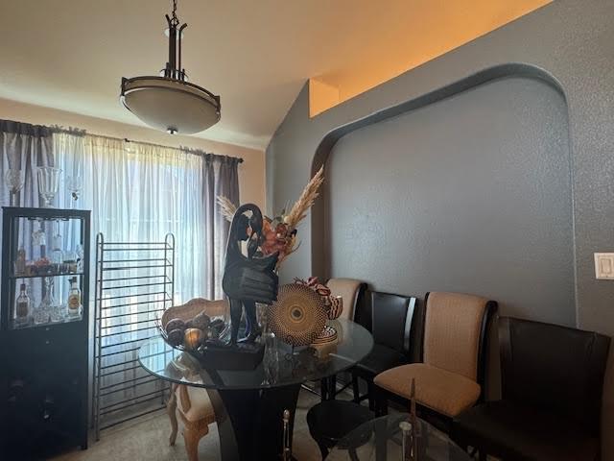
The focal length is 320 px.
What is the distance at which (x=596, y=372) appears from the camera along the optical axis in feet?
4.74

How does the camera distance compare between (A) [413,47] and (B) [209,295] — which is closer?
(A) [413,47]

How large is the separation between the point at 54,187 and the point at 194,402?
6.44 feet

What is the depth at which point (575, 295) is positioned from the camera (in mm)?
1613

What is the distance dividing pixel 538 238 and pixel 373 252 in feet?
3.93

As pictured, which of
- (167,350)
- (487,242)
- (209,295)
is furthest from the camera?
(209,295)

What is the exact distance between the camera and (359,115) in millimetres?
2631

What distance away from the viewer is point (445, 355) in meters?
2.03

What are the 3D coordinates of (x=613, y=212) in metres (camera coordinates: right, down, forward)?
(1.40, -0.08, 1.44)

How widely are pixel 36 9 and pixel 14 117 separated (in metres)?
0.95

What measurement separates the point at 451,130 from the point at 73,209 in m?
2.83

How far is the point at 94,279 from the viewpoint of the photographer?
2.63 m

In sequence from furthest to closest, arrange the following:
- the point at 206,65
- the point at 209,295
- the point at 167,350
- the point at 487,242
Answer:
the point at 209,295, the point at 206,65, the point at 487,242, the point at 167,350

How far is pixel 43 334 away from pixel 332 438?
78.1 inches

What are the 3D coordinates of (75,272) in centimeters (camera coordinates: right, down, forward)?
(-169, 30, 231)

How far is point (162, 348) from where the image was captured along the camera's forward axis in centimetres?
179

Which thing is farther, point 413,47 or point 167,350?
point 413,47

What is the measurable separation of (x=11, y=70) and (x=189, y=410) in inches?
99.8

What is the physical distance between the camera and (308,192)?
170 centimetres

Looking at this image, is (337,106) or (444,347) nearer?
(444,347)

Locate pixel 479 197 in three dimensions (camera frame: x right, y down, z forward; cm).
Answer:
(115, -22, 211)

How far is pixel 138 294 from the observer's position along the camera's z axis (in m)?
2.84

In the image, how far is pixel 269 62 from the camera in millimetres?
2609
